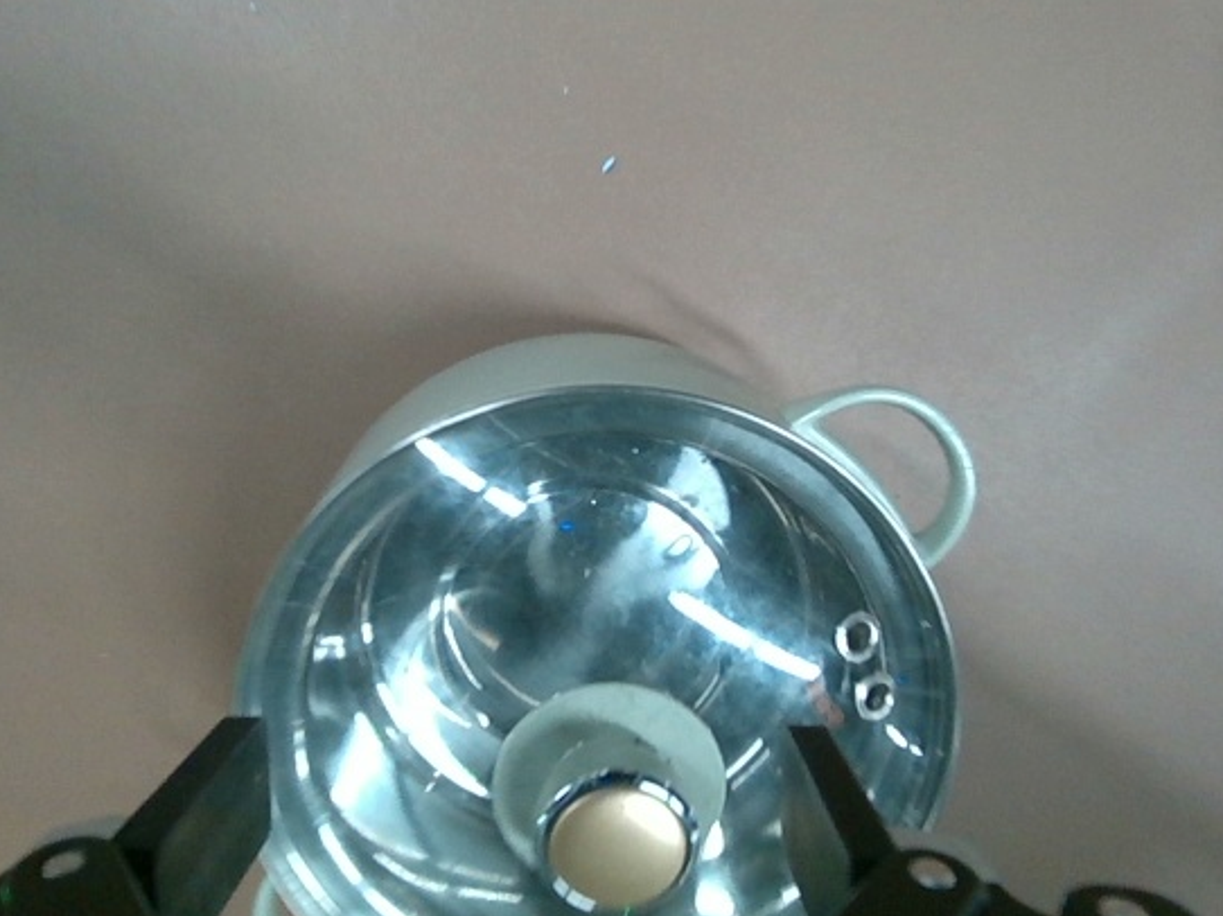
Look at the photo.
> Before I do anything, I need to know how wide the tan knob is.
Roughly 1.5 inches
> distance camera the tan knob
Roughly 9.1 inches
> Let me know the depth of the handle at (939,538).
Roughly 11.7 inches
